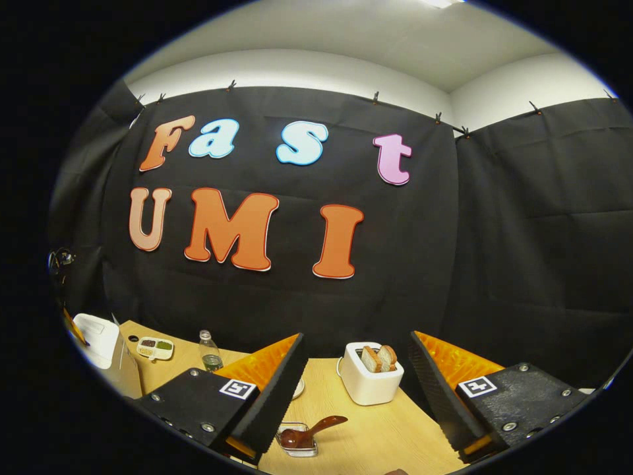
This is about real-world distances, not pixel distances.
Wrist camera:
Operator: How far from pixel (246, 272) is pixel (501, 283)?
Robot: 1.042 meters
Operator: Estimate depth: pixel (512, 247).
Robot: 0.583 meters
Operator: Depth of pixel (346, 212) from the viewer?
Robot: 0.834 meters
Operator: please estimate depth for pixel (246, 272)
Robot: 0.780 meters
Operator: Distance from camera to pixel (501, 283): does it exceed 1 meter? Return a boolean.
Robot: false
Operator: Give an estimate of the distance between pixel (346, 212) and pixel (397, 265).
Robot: 0.343 meters
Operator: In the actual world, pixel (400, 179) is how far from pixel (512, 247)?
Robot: 0.612 meters
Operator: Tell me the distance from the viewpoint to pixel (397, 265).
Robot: 0.855 meters
